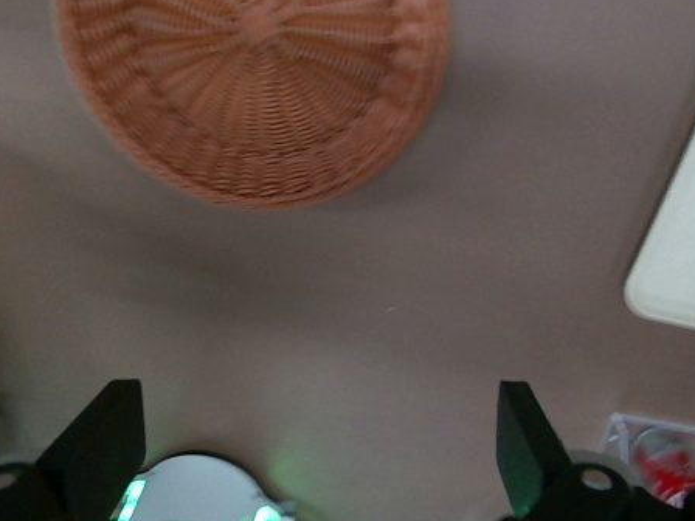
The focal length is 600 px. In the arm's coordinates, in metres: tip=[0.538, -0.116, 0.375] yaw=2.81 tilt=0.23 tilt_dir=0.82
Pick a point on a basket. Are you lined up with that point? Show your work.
Basket: at (250, 11)
Going straight down, the gripper lands at: (391, 108)
Gap right in the image ~ -0.115 m
Gap up in the image ~ 0.072 m
Image right, in the arm's axes = (cos(yaw), sin(yaw)) = (cos(2.81), sin(2.81)) = (-0.946, 0.326)
Image up, in the arm's axes = (-sin(yaw), cos(yaw)) = (-0.326, -0.946)
Move = gap right * image right + gap up * image up = -0.115 * (-0.946, 0.326) + 0.072 * (-0.326, -0.946) = (0.085, -0.106) m
New position = tip + move = (0.538, -0.116) + (0.085, -0.106) = (0.623, -0.222) m
Length of the move = sqrt(0.085**2 + (-0.106)**2) = 0.136 m
Lined up (within 0.02 m)? 0.136 >= 0.02, so no
